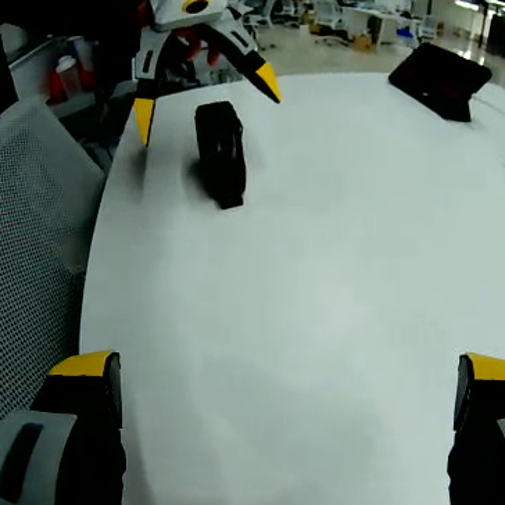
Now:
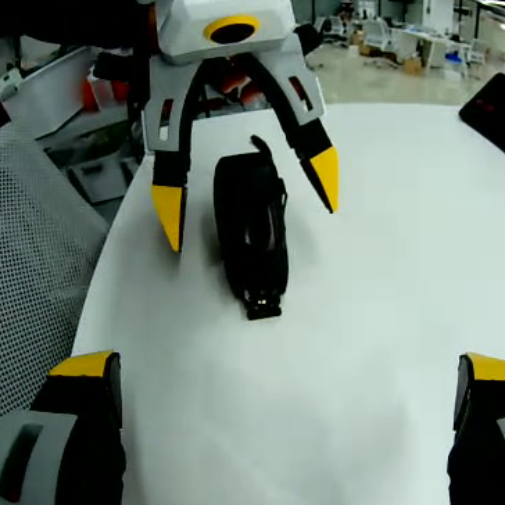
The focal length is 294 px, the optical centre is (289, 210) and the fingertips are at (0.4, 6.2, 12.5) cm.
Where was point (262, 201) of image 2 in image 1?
[231, 124]
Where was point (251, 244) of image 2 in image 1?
[221, 151]
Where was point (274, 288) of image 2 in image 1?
[237, 189]
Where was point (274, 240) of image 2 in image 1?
[235, 152]
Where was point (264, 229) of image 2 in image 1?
[230, 143]
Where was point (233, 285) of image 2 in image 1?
[207, 188]
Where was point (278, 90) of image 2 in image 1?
[225, 40]
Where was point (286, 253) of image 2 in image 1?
[244, 169]
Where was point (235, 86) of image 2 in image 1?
[194, 56]
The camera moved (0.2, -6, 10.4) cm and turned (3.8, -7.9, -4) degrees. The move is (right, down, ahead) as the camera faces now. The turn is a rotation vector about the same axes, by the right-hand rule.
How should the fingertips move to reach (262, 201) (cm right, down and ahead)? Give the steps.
Same point in image 1: (231, 124)
Lens distortion: too large to triangulate
Depth by eye ≈ 18.7 cm
Right of the camera = (x − centre x) × depth / focal length = (262 − 289) × 18.7 / 294 = -1.7 cm
Down from the camera = (y − centre y) × depth / focal length = (201 − 210) × 18.7 / 294 = -0.6 cm
From the fingertips = (right, down, depth) − fingertips = (-1.7, -0.6, 18.7) − (0.4, 6.2, 12.5) = (-2.1, -6.8, 6.2) cm
Between the fingers? no
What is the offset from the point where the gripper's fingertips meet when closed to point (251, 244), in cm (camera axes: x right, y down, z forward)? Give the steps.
Same point in image 1: (221, 151)
Lens distortion: small
Without the rotation = (221, 151) rotated by (-3.8, 7.9, 4) degrees = (267, 169)
Parallax in y = 169 − 244 = -75 px
Pixels from centre = 169 − 210 = -41 px
Depth = (focal length × move down − pixels from centre × move ahead) / parallax = (294 × (-6) − (-41) × 10.4) / (-75) = (-1764 − (-426.4)) / (-75) = -1337.6 / (-75) = 17.8 cm
Right of the camera = (x − centre x) × depth / focal length = (251 − 289) × 17.8 / 294 = -2.3 cm
Down from the camera = (y − centre y) × depth / focal length = (244 − 210) × 17.8 / 294 = 2.1 cm
From the fingertips = (right, down, depth) − fingertips = (-2.3, 2.1, 17.8) − (0.4, 6.2, 12.5) = (-2.7, -4.1, 5.3) cm
Between the fingers? no
